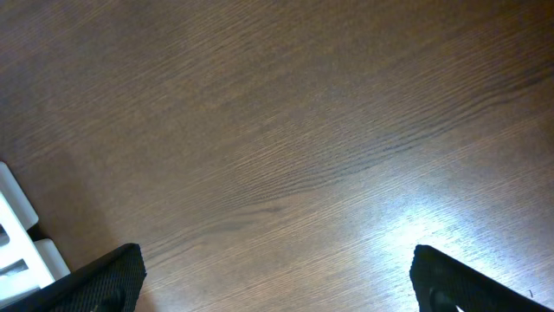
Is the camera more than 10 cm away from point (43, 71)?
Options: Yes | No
Yes

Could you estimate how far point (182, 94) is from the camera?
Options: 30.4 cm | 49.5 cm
30.4 cm

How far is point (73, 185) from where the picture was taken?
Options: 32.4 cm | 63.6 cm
32.4 cm

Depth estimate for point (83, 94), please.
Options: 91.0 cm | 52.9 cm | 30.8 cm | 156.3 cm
30.8 cm

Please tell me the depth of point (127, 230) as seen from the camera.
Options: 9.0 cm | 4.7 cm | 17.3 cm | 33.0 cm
33.0 cm

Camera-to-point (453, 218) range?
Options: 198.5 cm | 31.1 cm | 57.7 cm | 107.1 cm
31.1 cm

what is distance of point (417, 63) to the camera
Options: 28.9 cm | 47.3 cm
28.9 cm

